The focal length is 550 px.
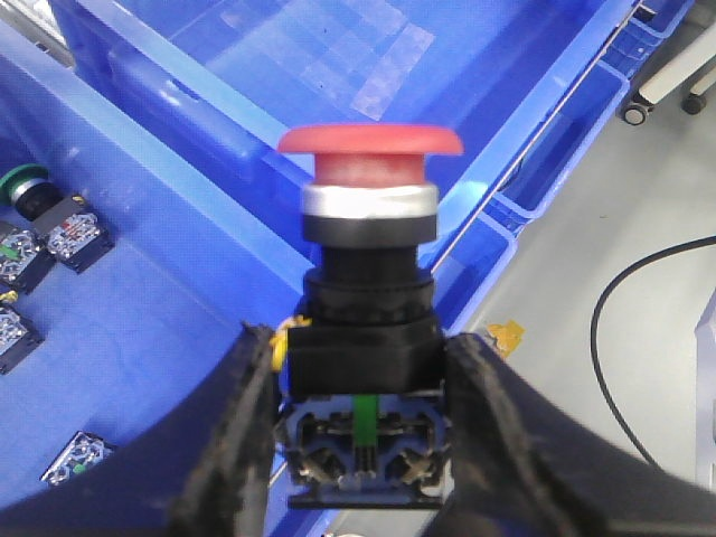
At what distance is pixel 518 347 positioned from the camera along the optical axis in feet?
4.086

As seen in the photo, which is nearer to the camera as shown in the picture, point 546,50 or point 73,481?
point 73,481

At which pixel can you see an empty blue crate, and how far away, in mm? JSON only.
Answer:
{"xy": [236, 46], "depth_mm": 506}

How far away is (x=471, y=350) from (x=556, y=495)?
0.040 meters

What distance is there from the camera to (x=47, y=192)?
385 mm

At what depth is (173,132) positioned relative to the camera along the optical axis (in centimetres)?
31.9

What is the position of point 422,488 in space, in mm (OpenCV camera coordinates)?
(14, 53, 119)

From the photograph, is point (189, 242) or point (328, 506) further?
point (189, 242)

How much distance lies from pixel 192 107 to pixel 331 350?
0.752ft

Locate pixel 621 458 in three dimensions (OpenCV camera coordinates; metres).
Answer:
(0.034, 0.027, 0.071)

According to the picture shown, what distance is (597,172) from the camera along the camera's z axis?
1488mm

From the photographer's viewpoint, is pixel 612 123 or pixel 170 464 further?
pixel 612 123

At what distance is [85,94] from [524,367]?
44.46 inches

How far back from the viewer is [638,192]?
1.463m

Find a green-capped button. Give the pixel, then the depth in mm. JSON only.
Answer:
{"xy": [28, 185], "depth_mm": 382}

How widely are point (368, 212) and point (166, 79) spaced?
241 millimetres

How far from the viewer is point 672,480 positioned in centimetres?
6.5

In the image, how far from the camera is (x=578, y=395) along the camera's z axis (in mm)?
1201

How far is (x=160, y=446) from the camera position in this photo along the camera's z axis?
0.244 feet

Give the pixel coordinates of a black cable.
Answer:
(594, 323)

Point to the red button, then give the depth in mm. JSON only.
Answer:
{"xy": [369, 139], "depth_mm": 102}
